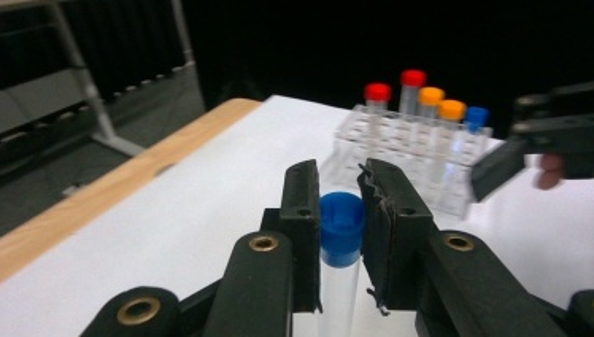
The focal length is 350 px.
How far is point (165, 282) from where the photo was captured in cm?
32.0

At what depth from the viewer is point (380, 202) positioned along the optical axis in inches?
3.21

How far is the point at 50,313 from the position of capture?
0.30m

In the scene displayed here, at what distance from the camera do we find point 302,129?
540 millimetres

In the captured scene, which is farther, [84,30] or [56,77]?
[84,30]

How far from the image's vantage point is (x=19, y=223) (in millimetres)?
1326

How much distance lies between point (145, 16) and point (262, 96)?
49.20 inches

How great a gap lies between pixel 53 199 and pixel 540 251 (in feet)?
5.42

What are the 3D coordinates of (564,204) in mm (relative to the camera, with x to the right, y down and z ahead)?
(299, 40, 371)

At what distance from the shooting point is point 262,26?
1.29m

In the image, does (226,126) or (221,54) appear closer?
(226,126)

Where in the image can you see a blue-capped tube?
(340,253)

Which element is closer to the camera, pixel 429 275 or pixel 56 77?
pixel 429 275

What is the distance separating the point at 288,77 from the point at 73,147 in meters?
1.20

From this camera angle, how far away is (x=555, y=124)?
0.19 m

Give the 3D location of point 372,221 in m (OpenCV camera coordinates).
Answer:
(0.019, 0.013, 0.086)

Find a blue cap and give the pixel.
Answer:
(342, 228)

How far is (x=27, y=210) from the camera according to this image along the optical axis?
1.38 meters

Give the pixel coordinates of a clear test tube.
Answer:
(339, 298)

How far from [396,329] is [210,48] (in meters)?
1.40
